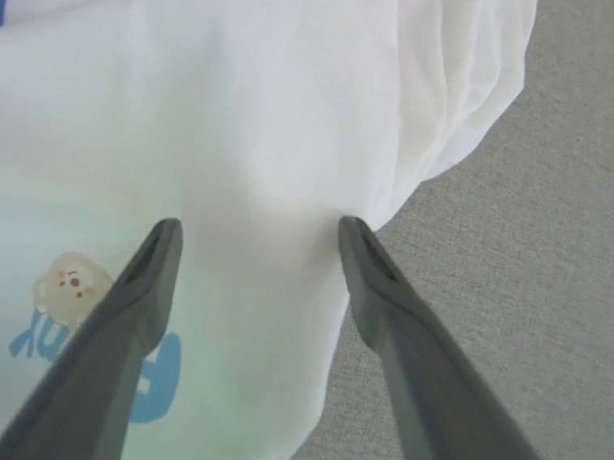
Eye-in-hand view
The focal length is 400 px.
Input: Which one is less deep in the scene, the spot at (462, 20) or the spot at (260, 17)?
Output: the spot at (260, 17)
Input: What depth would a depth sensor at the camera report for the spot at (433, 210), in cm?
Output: 16.7 cm
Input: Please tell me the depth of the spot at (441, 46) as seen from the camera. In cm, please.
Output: 16.1 cm
